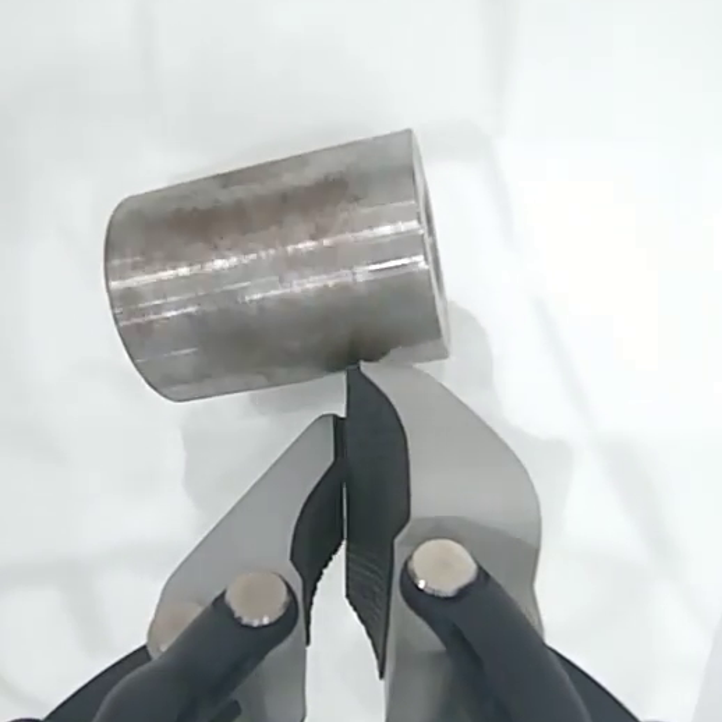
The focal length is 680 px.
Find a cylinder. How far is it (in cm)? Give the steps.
Location: (282, 272)
Endpoints: (109, 299), (434, 242)
Size in the image = sqrt((434 - 109)^2 + (299 - 242)^2) = 330 px
Physical size ≈ 6.0 cm
Distance from the camera = focal length * physical size / size in the image = 680 * 6.0 / 330 = 12.4 cm
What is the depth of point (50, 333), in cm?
15.8
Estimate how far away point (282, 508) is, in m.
0.10
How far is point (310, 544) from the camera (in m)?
0.10
